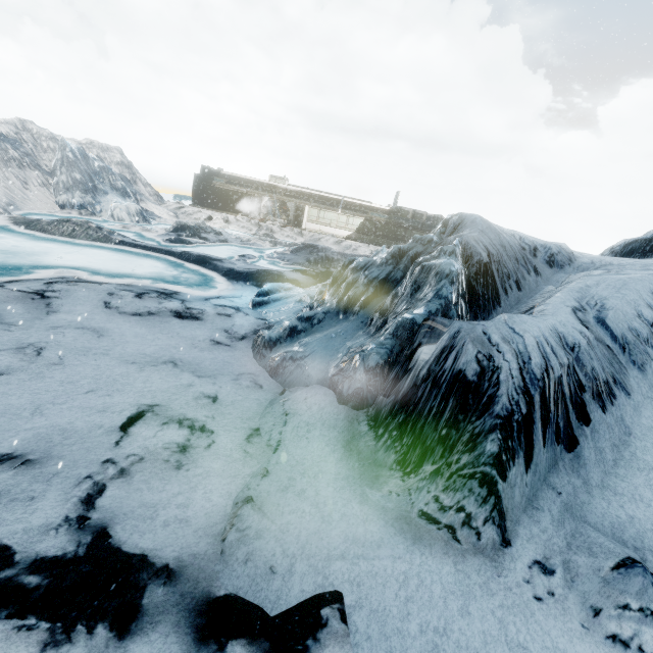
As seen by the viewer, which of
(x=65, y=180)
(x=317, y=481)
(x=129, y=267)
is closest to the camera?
(x=317, y=481)

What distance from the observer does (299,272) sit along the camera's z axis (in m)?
19.7

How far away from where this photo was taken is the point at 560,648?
3.02m

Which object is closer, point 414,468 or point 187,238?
point 414,468

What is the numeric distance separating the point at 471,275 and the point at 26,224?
2361cm

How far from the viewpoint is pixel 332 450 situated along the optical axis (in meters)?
6.05

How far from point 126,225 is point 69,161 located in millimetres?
9404

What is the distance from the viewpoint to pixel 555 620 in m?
3.18

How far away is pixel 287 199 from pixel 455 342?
38862 millimetres

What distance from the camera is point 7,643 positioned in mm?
2854

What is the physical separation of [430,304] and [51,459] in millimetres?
7027

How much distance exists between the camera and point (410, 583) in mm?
3623

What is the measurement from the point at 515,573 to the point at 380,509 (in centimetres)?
169

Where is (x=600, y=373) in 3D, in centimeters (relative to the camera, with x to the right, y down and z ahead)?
(424, 73, 505)

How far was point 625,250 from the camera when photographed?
15.1 metres

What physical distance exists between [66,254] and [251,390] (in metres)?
15.1

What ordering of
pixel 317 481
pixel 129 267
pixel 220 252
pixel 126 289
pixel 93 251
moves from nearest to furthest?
pixel 317 481 < pixel 126 289 < pixel 129 267 < pixel 93 251 < pixel 220 252

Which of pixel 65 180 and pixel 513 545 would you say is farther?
pixel 65 180

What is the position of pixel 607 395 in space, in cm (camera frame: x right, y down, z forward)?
(428, 105, 497)

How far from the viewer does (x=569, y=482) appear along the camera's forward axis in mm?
4250

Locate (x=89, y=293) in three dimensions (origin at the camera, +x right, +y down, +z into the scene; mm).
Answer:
(-8225, -1150, 11320)

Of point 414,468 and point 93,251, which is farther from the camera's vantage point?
point 93,251

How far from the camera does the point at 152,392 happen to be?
7098mm
